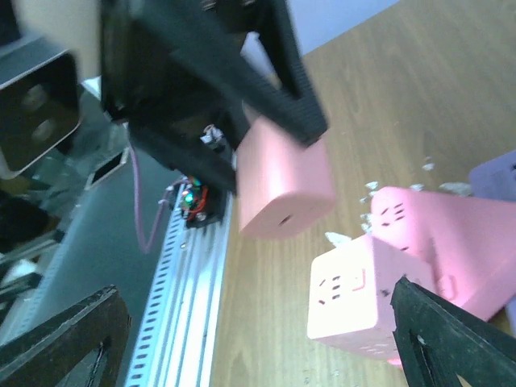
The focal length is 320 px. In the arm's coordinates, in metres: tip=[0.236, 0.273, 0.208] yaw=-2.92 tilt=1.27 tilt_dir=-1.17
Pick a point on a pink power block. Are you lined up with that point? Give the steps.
Pink power block: at (353, 278)
Going straight down, the gripper lands: below the image
Error right in the image ≈ 0.006 m
Error up in the image ≈ 0.054 m
Image right, in the arm's axes = (cos(yaw), sin(yaw)) = (cos(-2.92), sin(-2.92)) = (-0.976, -0.220)
Image up, in the arm's axes = (-sin(yaw), cos(yaw)) = (0.220, -0.976)
Move = error right × image right + error up × image up = 0.006 × (-0.976, -0.220) + 0.054 × (0.220, -0.976) = (0.006, -0.054) m
New position = tip + move = (0.236, 0.273) + (0.006, -0.054) = (0.242, 0.219) m
Length of the move = √(0.006² + (-0.054)²) = 0.054 m
Lined up (within 0.02 m)? 0.054 ≥ 0.02, so no
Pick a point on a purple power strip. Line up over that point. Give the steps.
Purple power strip: at (493, 179)
Going straight down, the gripper lands: below the image
Error right in the image ≈ 0.117 m
Error up in the image ≈ 0.133 m
Image right, in the arm's axes = (cos(yaw), sin(yaw)) = (cos(-2.92), sin(-2.92)) = (-0.976, -0.220)
Image up, in the arm's axes = (-sin(yaw), cos(yaw)) = (0.220, -0.976)
Move = error right × image right + error up × image up = 0.117 × (-0.976, -0.220) + 0.133 × (0.220, -0.976) = (-0.085, -0.156) m
New position = tip + move = (0.236, 0.273) + (-0.085, -0.156) = (0.151, 0.117) m
Length of the move = √((-0.085)² + (-0.156)²) = 0.178 m
Lined up to begin with (within 0.02 m)? 0.178 ≥ 0.02, so no
